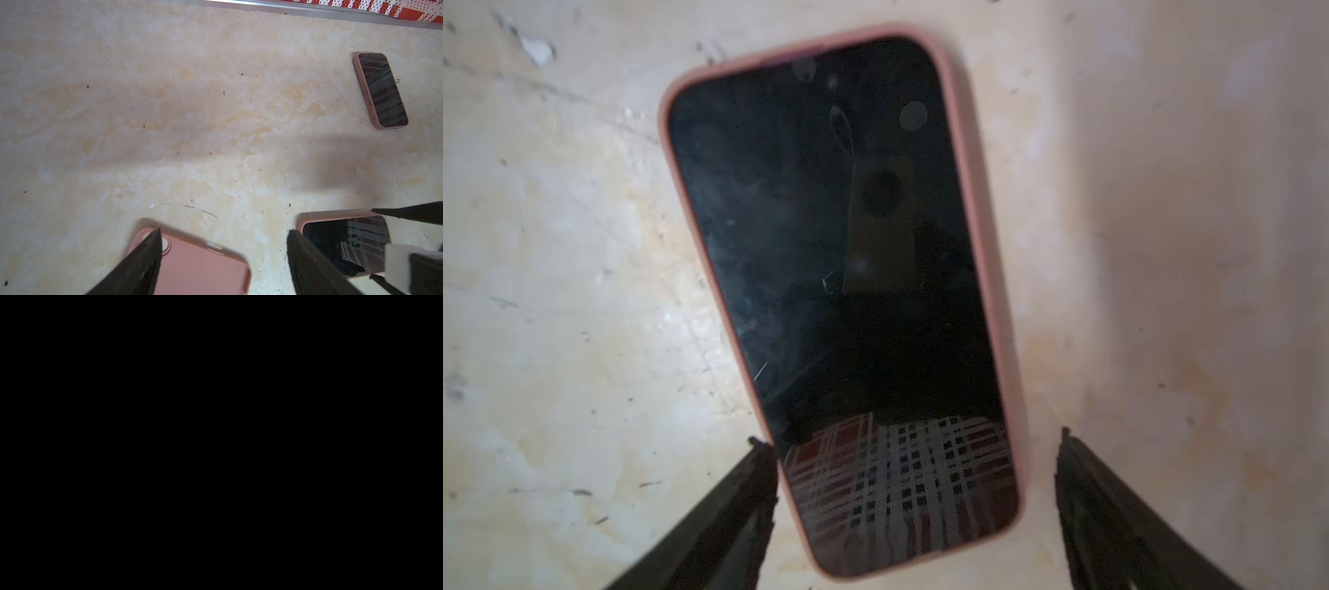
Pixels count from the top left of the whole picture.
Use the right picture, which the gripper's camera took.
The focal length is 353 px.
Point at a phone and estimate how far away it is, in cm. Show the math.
Pixel: (840, 235)
Edges: (797, 44), (932, 557)
Size in pixels = sqrt((932 - 797)^2 + (557 - 44)^2) = 530 px
Physical size ≈ 15.6 cm
Depth = focal length * physical size / size in pixels = 353 * 15.6 / 530 = 10.4 cm
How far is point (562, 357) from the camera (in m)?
0.105
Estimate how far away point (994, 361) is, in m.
0.114
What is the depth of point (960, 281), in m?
0.107
